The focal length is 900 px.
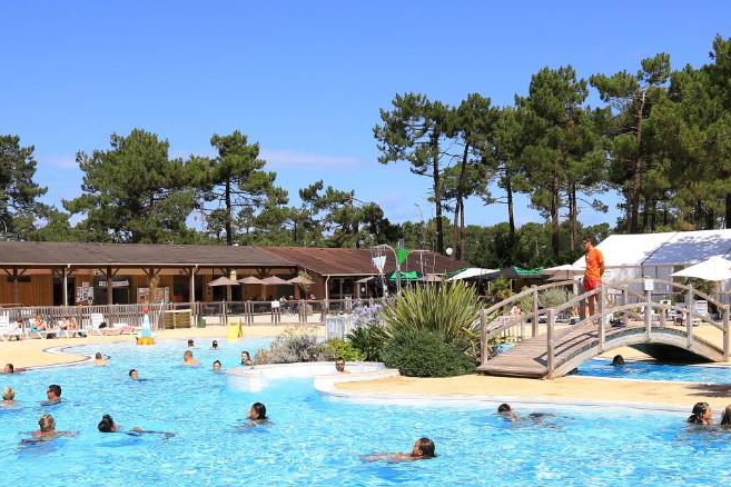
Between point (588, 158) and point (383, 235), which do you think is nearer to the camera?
point (588, 158)

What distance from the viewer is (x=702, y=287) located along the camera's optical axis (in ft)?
131

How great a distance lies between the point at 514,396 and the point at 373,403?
2.38 meters

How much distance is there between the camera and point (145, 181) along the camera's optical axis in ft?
195

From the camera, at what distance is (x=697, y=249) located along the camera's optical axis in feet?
149

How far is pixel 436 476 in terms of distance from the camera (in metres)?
10.5

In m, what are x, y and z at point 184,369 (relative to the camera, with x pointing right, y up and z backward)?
(-4.46, -3.11, -21.87)

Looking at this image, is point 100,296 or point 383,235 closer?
point 100,296

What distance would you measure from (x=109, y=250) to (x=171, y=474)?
31905mm

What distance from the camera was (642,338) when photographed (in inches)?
751

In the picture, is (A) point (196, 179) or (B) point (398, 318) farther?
(A) point (196, 179)

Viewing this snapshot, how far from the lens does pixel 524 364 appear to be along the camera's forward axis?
57.5 feet

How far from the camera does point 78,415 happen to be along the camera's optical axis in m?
15.4

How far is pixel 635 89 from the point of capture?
54991 millimetres

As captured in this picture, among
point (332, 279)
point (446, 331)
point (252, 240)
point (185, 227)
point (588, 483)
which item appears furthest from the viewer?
point (252, 240)

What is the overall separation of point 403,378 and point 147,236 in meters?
44.8

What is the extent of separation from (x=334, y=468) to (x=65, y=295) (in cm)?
2742

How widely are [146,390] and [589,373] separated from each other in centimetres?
999

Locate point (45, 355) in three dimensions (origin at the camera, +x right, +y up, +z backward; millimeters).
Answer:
(-8717, -3043, -24182)

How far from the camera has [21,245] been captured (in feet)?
127

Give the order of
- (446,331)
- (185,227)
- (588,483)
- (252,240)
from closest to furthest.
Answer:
(588,483) < (446,331) < (185,227) < (252,240)

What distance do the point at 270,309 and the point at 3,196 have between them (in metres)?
36.7

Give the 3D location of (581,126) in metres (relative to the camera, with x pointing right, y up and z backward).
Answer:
(12.96, 7.02, -54.32)
